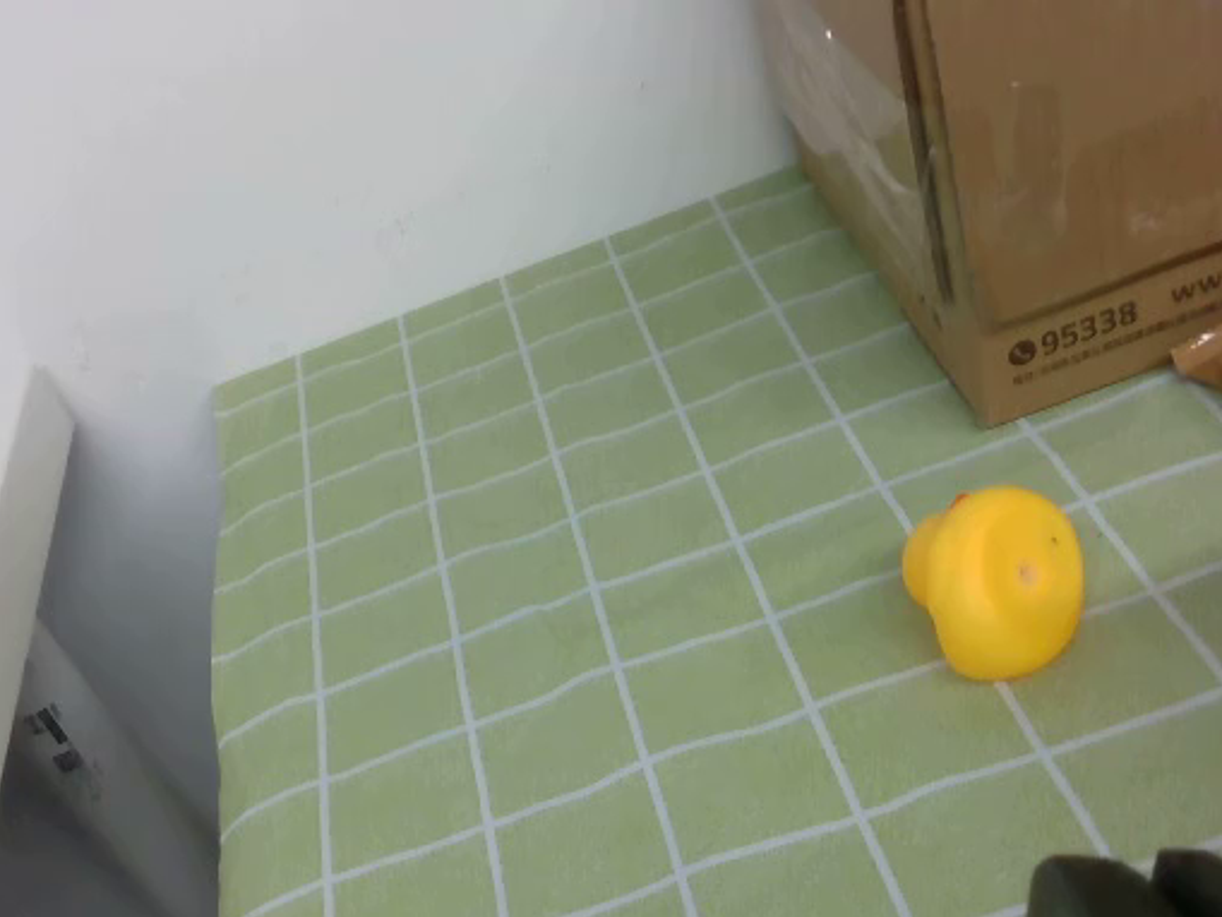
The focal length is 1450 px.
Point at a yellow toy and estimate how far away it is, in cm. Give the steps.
Pixel: (997, 584)
Edge pixels: (956, 497), (1049, 665)
Size in pixels = √((1049 - 956)² + (665 - 497)²) = 192 px
True size ≈ 5.0 cm
Distance = focal length · true size / size in pixels = 1450 · 5.0 / 192 = 37.8 cm
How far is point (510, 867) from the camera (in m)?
0.381
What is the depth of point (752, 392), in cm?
50.3
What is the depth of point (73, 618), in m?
0.694
